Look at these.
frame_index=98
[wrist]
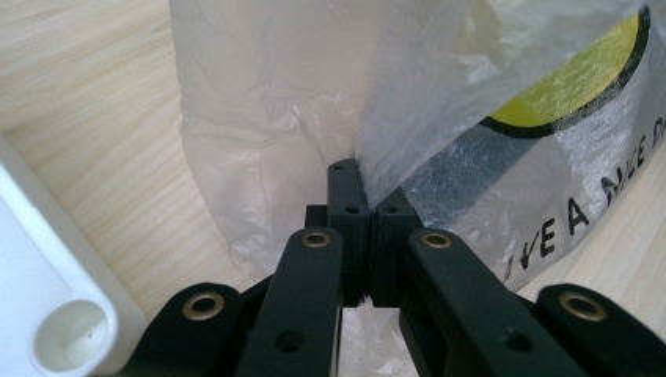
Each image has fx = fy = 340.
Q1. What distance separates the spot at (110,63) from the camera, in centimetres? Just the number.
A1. 21.9

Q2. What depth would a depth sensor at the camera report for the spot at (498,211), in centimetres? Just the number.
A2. 15.1

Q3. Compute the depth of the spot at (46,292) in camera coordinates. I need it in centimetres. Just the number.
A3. 15.5

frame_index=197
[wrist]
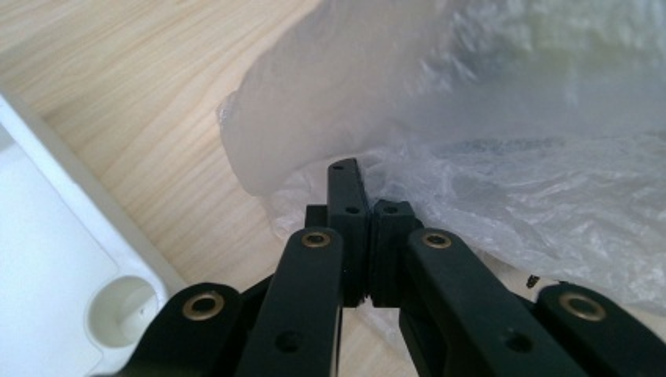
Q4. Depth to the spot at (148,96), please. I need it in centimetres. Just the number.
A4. 19.7

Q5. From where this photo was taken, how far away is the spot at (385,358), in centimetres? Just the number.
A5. 14.8

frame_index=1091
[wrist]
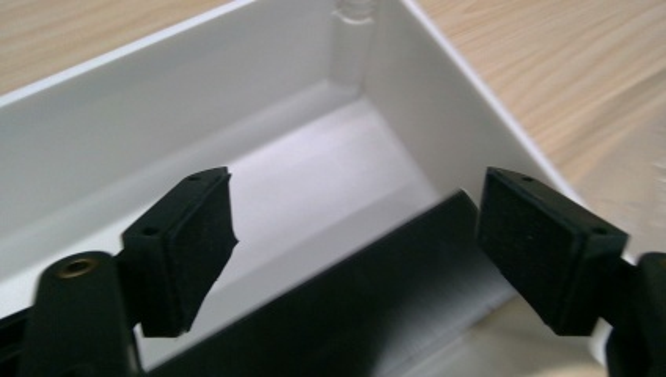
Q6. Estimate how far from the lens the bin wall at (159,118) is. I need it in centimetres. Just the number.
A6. 18.1

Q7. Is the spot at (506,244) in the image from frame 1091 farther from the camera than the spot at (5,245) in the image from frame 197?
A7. no

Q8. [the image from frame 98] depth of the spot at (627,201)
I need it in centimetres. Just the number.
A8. 21.8

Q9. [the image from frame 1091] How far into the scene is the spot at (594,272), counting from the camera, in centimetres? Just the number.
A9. 7.1

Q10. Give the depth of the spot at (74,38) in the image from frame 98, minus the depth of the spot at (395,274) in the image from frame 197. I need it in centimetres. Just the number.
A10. 13.9

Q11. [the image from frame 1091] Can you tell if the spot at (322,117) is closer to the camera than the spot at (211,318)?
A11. no

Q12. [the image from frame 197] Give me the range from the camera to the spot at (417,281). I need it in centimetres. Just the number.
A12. 7.1

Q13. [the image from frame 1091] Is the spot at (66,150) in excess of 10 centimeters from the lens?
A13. yes

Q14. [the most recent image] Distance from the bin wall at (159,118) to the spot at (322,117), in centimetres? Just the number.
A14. 9.7

